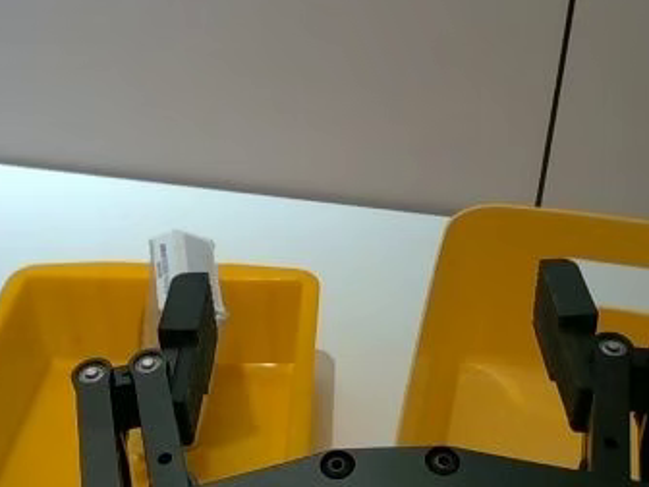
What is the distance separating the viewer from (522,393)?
0.48 meters

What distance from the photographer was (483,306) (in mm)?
465

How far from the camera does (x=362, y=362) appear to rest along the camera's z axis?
50.2 centimetres

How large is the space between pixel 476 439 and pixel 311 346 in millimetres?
118

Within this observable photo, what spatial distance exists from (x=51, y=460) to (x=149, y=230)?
21.7 centimetres

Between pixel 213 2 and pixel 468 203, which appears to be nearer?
pixel 213 2

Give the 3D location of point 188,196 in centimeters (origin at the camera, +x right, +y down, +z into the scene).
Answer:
(-11.3, -4.0, 63.8)

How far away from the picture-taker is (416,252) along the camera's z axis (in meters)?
0.59

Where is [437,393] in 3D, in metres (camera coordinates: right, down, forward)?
(0.066, 0.086, 0.446)

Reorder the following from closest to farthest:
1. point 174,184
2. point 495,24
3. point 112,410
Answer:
point 112,410, point 495,24, point 174,184

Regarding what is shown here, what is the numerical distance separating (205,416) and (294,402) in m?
0.09

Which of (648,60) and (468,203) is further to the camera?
(468,203)

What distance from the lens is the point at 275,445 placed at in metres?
0.45

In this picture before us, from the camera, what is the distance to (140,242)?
0.59 metres

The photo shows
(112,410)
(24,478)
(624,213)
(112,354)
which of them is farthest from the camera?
(624,213)

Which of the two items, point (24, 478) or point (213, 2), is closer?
point (24, 478)

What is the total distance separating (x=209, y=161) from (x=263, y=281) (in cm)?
23.2

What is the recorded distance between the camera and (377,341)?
20.32 inches

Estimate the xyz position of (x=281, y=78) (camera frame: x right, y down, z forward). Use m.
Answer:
(-0.034, -0.131, 0.592)

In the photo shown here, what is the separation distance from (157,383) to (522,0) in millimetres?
444

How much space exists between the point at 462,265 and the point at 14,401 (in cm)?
26.7

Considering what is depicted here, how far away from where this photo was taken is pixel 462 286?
0.45 meters

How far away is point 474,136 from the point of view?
588mm
